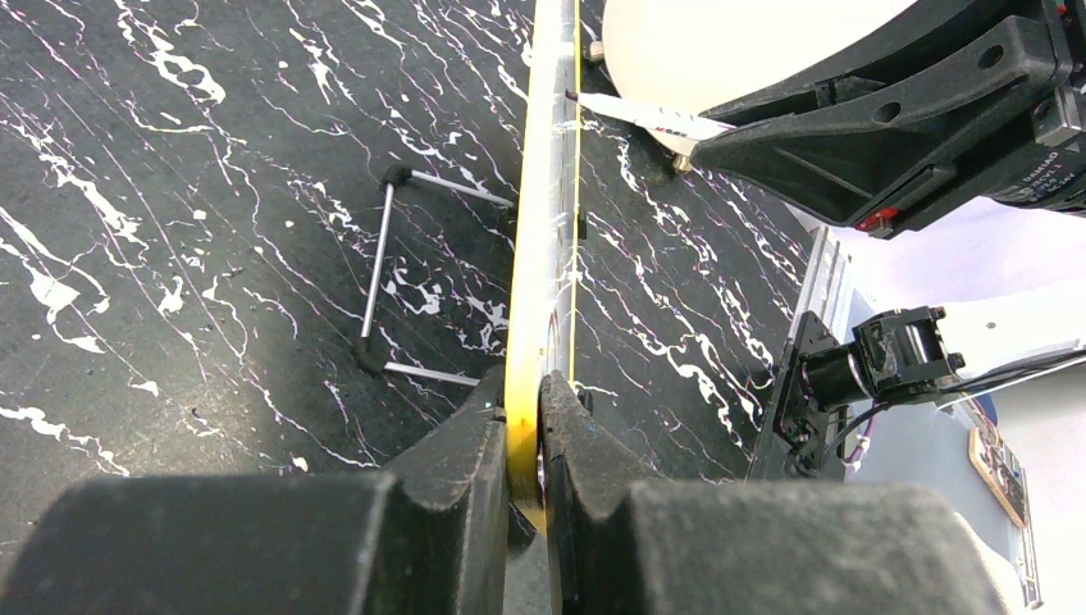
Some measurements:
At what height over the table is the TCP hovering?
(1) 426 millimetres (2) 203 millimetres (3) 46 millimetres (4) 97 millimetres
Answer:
2
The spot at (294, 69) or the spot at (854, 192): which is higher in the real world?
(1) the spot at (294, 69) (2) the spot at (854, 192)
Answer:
2
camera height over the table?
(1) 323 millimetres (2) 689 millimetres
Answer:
1
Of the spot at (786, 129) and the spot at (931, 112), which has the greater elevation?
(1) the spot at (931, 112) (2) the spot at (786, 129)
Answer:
1
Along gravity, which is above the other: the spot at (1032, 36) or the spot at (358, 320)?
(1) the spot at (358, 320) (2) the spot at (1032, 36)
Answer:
2
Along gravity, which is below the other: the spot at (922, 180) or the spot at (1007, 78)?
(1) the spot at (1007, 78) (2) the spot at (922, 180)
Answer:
2
